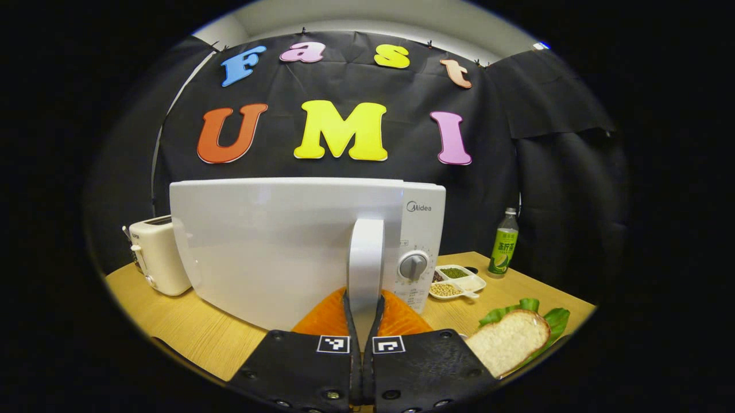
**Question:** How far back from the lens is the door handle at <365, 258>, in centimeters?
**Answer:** 11.0

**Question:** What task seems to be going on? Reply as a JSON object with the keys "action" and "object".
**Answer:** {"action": "opening or closing", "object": "microwave door"}

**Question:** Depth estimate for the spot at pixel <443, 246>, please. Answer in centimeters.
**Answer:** 65.9

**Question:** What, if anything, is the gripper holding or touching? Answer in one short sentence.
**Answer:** The gripper's fingers are around the lower part of the microwave's door handle and appear to be gripping it.

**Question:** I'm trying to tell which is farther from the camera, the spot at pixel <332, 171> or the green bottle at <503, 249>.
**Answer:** spot at pixel <332, 171>

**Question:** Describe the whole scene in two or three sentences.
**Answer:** A white microwave sits on a wooden table, with a toaster on its left and a divided tray of food, a green-labelled bottle and a slice of bread on leafy greens to its right. Behind it, a black curtain is decorated with colorful letters reading "Fast UMI". A gripper with orange fingers reaches in from the bottom toward the microwave.

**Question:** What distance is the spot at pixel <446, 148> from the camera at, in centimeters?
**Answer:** 64.0

